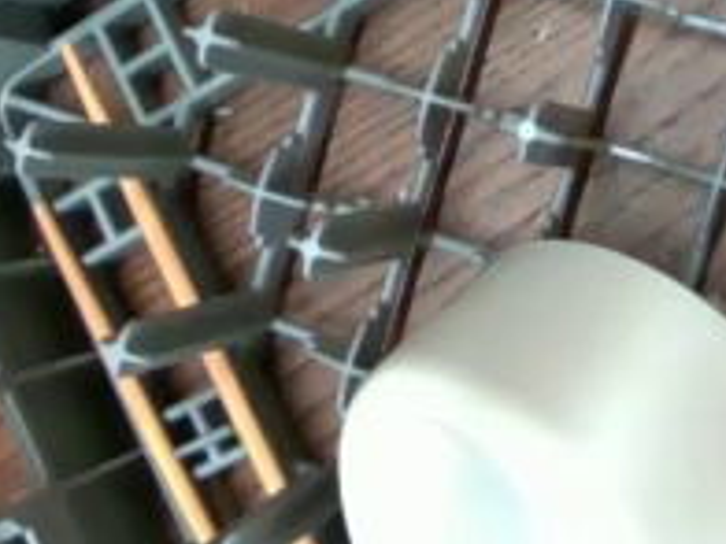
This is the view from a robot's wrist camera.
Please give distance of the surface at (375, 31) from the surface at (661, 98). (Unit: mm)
81
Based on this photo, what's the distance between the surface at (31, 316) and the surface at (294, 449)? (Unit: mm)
85
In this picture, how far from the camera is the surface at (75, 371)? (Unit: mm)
351
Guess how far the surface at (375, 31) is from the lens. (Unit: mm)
339
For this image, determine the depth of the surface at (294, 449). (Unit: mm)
353
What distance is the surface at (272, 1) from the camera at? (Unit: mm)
346
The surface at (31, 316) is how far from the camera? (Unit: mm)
348
